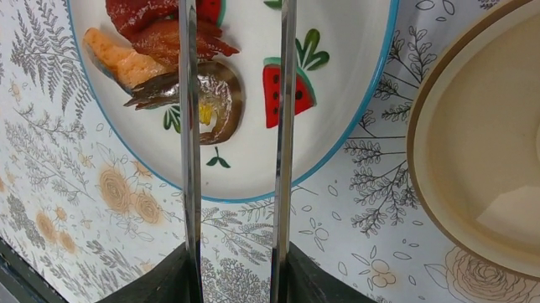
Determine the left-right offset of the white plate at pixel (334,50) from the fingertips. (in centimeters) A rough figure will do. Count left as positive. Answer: -4
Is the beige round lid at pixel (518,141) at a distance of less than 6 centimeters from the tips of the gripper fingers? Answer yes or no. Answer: No.
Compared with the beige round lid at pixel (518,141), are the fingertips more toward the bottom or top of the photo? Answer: Bottom.
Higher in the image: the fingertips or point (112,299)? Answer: The fingertips.
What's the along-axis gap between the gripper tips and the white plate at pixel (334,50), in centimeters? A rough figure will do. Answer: 8
